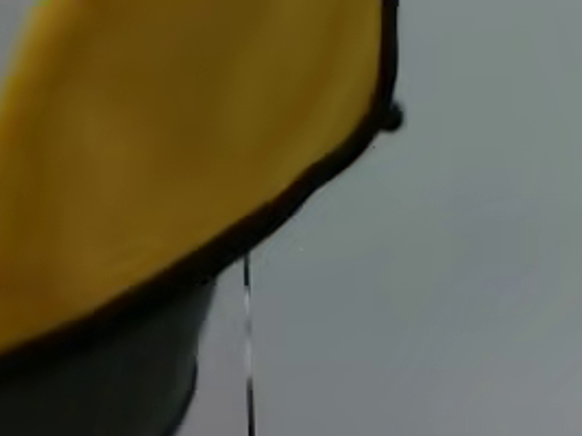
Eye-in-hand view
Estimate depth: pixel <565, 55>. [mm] ~779 millimetres
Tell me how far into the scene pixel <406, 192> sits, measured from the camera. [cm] ~77.5 centimetres
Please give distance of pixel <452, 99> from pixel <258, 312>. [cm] ~16.9 centimetres
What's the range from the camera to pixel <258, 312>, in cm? ~77.1 centimetres
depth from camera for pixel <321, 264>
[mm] ~773 millimetres
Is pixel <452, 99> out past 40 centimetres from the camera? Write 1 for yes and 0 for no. 1
